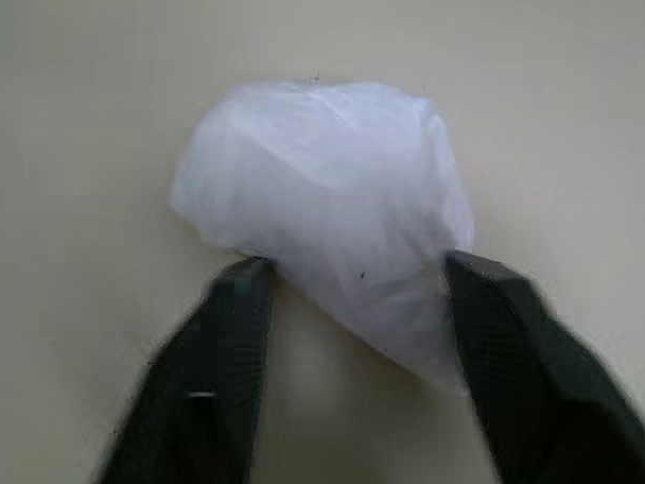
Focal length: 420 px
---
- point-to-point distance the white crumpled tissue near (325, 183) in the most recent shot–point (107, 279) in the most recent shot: 0.054 metres.
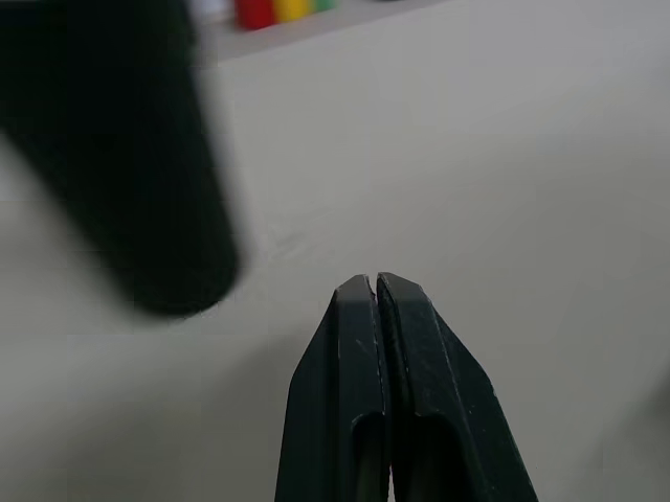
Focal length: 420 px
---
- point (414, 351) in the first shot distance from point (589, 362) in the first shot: 0.035 metres.
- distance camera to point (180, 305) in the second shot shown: 0.171 metres.
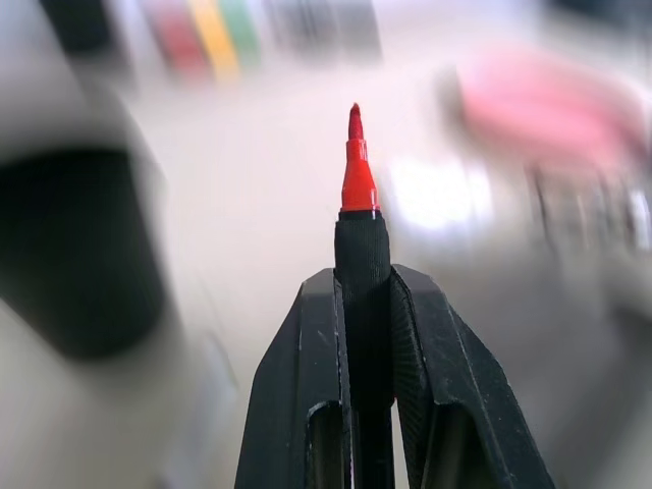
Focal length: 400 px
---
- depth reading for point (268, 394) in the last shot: 0.061 metres.
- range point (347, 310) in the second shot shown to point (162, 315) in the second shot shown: 0.123 metres.
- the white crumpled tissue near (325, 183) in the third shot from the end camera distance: 0.092 metres.
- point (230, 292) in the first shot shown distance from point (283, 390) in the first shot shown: 0.030 metres.
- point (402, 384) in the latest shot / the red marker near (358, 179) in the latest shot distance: 0.049 metres.
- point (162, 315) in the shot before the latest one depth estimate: 0.171 metres.
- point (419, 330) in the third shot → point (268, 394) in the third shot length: 0.027 metres.
